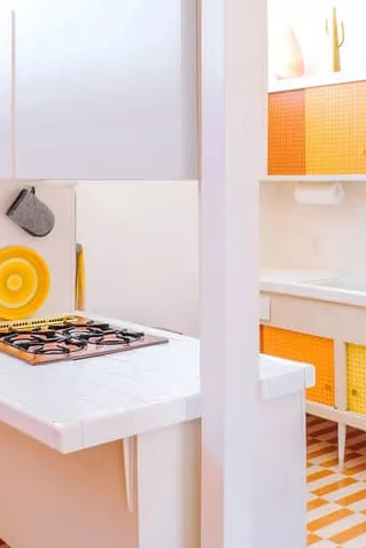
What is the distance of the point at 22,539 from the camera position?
2396mm

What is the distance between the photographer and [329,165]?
379 cm

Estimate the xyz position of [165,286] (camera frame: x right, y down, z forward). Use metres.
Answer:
(-0.08, 0.06, 3.90)

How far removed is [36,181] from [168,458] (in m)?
1.24

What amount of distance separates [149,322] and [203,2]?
7.55ft

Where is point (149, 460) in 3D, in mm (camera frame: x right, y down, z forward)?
(-74, 421, 1883)

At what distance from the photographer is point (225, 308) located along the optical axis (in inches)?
69.6

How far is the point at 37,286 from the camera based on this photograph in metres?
3.00

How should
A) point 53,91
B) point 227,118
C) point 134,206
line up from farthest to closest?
point 134,206, point 53,91, point 227,118

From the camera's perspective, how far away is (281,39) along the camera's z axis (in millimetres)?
4204

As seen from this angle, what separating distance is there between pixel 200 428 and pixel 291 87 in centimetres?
244

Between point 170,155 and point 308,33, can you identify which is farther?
point 308,33

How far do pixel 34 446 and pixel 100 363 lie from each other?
284 millimetres

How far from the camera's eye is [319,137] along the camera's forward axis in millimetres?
3825

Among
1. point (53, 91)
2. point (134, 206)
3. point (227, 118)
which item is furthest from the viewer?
point (134, 206)

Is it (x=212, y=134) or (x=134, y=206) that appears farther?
(x=134, y=206)

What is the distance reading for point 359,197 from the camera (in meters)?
4.02

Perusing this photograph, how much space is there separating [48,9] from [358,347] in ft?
6.27

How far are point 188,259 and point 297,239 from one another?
760mm

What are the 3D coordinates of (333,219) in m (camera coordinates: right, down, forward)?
(0.79, -0.29, 4.18)

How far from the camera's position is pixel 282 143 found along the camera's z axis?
4.07 metres

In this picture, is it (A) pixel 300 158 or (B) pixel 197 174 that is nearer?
(B) pixel 197 174

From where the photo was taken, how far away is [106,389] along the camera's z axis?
201cm
